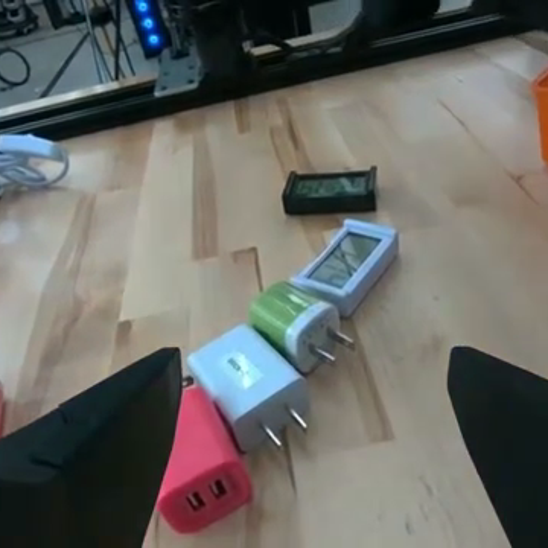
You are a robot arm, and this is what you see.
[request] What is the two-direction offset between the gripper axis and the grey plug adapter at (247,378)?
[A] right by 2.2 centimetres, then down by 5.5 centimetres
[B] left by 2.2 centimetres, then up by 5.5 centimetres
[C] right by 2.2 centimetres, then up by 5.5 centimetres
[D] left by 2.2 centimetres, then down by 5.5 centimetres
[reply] D
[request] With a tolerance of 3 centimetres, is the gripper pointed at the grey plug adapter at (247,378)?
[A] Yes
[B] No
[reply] B
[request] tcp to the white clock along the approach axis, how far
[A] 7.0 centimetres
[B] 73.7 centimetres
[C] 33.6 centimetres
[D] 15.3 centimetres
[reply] D
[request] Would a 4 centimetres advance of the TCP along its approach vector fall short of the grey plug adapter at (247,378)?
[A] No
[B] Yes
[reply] B
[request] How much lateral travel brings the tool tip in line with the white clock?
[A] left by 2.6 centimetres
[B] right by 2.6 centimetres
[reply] B
